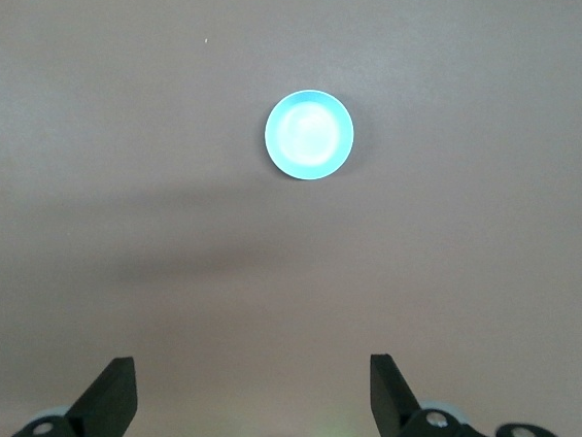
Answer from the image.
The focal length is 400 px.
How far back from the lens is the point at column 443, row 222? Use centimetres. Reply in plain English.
The camera sees the point at column 443, row 222 at a depth of 61.0 centimetres.
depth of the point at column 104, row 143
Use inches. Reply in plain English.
The point at column 104, row 143 appears at a camera distance of 23.0 inches.
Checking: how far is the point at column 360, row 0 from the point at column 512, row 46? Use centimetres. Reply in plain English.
The distance of the point at column 360, row 0 from the point at column 512, row 46 is about 22.1 centimetres.
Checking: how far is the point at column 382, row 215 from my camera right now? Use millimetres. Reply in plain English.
The range from the camera to the point at column 382, row 215 is 608 millimetres.
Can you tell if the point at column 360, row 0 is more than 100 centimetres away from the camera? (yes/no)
no
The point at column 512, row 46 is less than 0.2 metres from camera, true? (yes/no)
no
